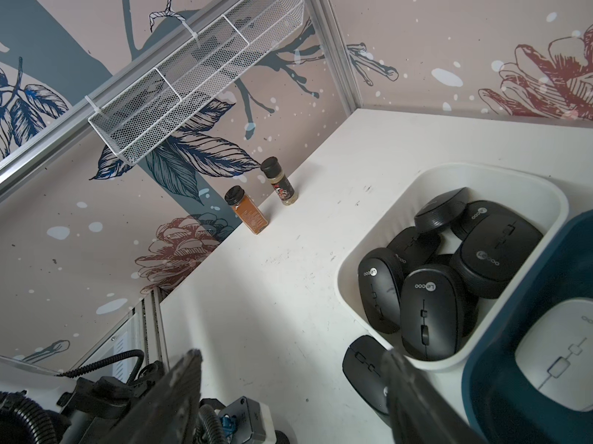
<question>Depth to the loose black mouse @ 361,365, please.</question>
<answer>about 11.4 in</answer>
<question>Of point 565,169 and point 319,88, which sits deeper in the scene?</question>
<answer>point 319,88</answer>
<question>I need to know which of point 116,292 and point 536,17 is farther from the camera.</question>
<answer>point 116,292</answer>
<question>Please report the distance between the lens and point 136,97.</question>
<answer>about 17.9 in</answer>
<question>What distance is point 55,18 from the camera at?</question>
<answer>about 15.6 in</answer>
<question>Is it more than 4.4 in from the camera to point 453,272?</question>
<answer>yep</answer>
